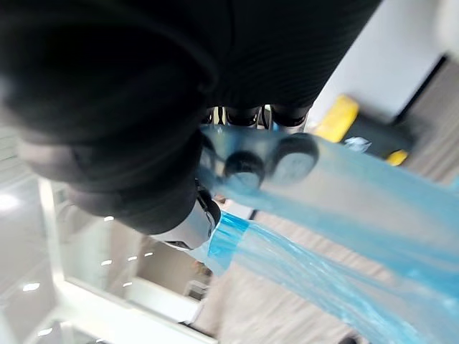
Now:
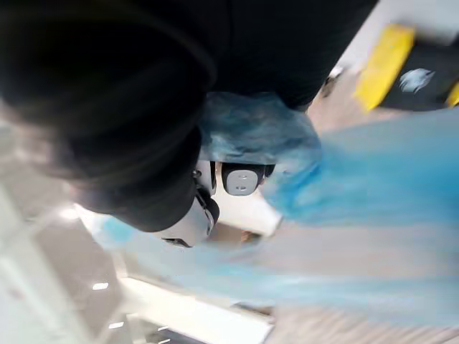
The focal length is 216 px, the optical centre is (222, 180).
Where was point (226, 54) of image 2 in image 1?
on the gripper
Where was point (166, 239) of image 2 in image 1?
on the gripper
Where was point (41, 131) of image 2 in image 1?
on the gripper
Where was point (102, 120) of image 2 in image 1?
on the gripper
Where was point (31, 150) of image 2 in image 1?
on the gripper
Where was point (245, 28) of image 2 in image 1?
on the gripper
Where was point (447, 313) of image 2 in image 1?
out of view
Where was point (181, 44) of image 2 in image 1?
on the gripper
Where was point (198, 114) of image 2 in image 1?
on the gripper
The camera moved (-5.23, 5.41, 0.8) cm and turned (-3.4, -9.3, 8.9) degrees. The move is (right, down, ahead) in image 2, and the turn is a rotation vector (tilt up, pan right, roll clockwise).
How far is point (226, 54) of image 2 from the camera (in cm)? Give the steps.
Match in image 1: it moves with the camera, so can't triangulate
Depth by eye ~ 5.6 cm
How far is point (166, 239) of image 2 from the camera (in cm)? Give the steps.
Match in image 1: it moves with the camera, so can't triangulate
Depth by eye ~ 10.4 cm
